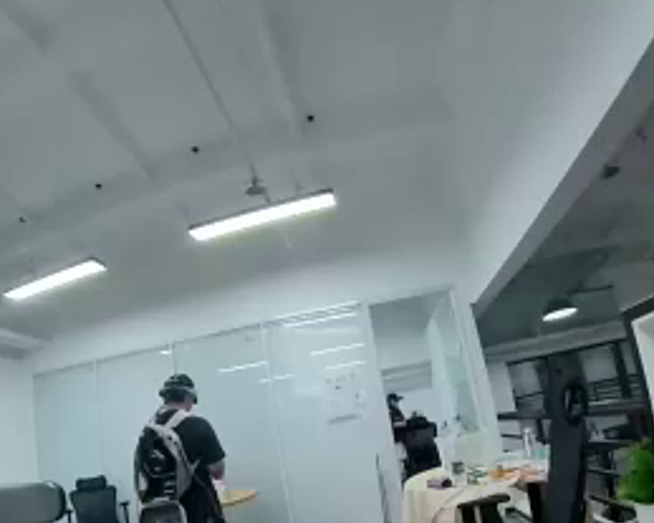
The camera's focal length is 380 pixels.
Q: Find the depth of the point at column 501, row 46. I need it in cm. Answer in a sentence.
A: Relative to the camera, the point at column 501, row 46 sits at a depth of 221.3 centimetres.
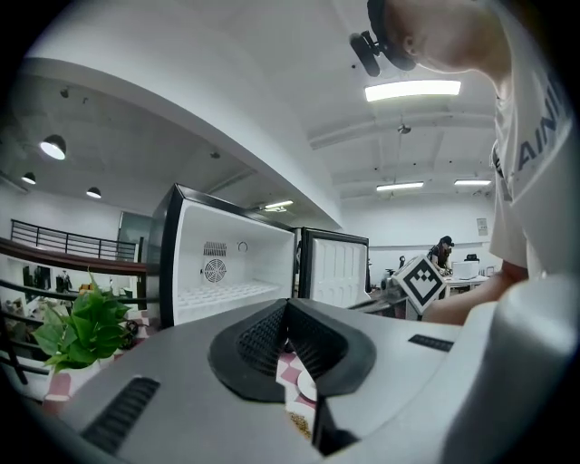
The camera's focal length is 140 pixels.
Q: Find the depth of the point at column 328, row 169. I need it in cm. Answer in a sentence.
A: Relative to the camera, the point at column 328, row 169 sits at a depth of 342.6 centimetres.
